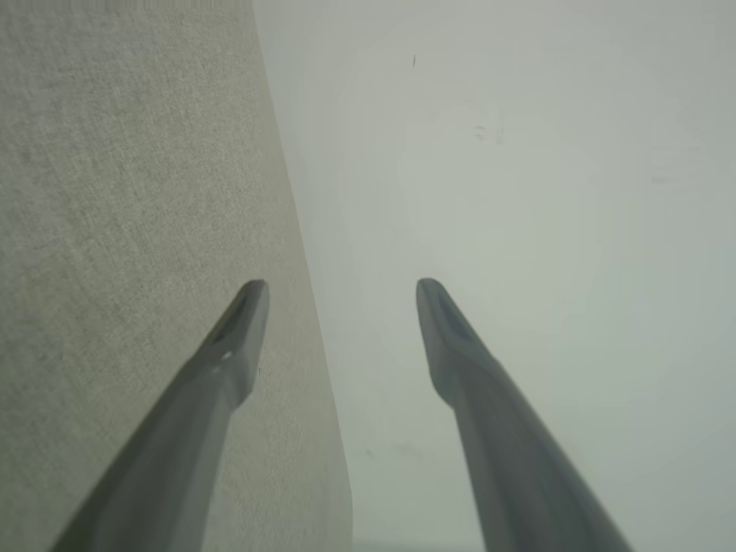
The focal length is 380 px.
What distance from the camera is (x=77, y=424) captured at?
0.138 m

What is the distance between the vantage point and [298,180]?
0.605 m

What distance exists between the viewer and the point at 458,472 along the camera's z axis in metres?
0.943

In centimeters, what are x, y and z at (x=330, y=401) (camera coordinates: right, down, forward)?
(-5.1, 16.5, 49.5)

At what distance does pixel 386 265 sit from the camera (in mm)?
676

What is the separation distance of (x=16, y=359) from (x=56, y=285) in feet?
0.091

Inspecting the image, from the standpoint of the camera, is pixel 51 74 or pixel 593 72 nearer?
pixel 51 74

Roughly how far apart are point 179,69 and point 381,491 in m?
1.071

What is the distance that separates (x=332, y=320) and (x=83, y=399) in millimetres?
604

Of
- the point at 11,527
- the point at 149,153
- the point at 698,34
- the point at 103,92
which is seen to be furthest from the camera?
the point at 698,34

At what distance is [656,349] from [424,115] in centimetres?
63.5

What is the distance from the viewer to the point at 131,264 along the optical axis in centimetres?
16.3

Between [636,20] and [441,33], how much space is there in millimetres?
256

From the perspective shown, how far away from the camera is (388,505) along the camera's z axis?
103.7cm

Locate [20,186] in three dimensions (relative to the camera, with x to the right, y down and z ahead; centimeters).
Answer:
(-11.7, -3.0, 11.7)

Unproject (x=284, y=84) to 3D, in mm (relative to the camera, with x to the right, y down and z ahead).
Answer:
(-123, -283, 538)

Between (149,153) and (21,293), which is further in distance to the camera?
(149,153)

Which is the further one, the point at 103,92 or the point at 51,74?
the point at 103,92

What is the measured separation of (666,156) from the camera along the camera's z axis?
55.8 centimetres

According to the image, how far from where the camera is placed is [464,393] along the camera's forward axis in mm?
75

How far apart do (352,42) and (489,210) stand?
1.078 ft

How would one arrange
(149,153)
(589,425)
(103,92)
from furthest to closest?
(589,425), (149,153), (103,92)

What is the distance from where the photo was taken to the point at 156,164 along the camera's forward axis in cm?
18.1
